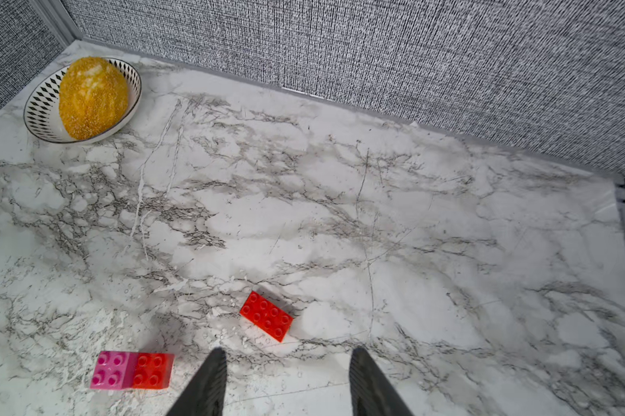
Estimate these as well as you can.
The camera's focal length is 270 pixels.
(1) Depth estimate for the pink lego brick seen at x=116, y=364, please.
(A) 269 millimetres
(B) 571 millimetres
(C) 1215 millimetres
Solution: (A) 269 millimetres
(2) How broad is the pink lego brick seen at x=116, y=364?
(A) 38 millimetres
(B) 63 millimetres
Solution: (A) 38 millimetres
